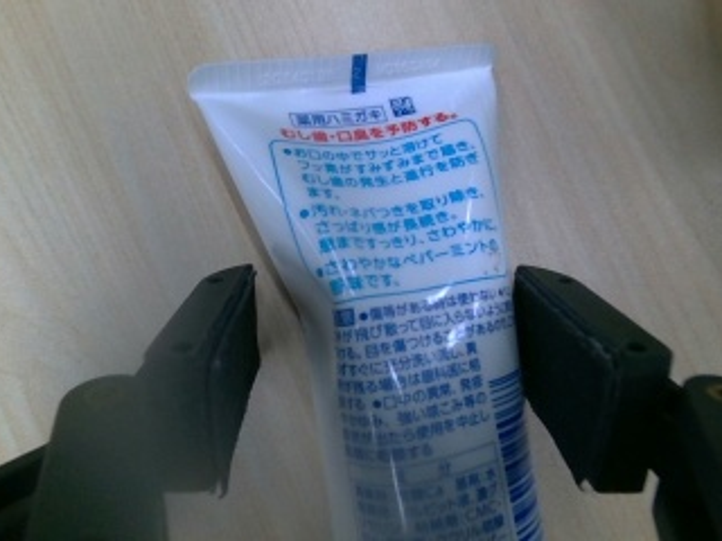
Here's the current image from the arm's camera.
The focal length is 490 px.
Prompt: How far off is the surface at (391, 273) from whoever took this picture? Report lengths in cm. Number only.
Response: 8.1

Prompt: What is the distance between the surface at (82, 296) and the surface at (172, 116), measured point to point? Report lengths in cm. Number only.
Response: 4.5

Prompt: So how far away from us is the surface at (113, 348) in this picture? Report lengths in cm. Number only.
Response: 10.8

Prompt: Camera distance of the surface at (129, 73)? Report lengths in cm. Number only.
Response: 10.7

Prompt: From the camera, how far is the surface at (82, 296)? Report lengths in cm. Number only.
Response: 10.8

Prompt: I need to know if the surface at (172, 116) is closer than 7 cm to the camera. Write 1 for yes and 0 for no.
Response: 0

